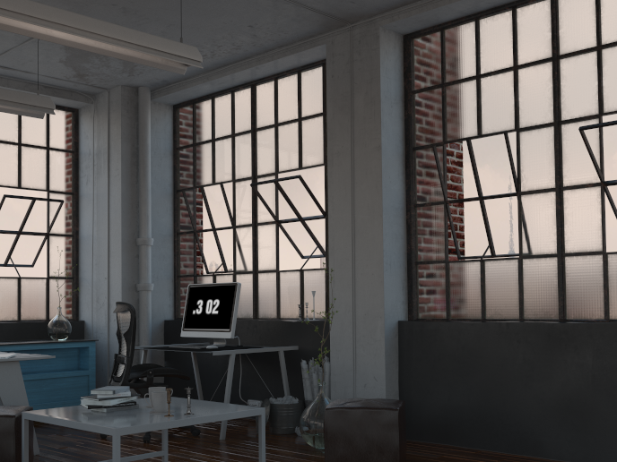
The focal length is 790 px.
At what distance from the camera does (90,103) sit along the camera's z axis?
8.40m

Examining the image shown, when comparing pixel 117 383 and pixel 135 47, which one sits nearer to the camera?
pixel 135 47

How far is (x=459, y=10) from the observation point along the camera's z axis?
587 cm

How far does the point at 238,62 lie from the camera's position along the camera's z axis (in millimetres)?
7344

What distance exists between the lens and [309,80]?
715 cm

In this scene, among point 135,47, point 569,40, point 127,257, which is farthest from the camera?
point 127,257

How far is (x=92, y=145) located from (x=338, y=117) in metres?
3.17

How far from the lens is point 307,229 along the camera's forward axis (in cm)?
716

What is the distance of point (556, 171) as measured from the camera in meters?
5.40

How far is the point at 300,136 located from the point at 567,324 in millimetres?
3060

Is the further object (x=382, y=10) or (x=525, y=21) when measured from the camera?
(x=382, y=10)

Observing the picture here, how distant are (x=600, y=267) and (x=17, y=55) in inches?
203

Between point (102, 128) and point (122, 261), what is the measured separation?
143 centimetres

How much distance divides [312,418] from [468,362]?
3.88 feet

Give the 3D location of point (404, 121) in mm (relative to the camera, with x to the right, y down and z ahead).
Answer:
(763, -866, 6334)

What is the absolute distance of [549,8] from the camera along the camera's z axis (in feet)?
18.2

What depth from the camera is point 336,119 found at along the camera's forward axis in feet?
21.1

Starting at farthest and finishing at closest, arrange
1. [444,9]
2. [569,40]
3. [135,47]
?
[444,9] → [569,40] → [135,47]

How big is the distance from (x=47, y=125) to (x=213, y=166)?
186 cm

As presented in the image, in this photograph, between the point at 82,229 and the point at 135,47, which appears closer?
the point at 135,47

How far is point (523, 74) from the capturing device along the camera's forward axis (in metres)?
5.66

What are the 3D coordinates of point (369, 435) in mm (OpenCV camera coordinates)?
(370, 1252, 4799)

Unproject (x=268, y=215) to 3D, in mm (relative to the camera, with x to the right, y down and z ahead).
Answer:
(-371, -144, 7419)
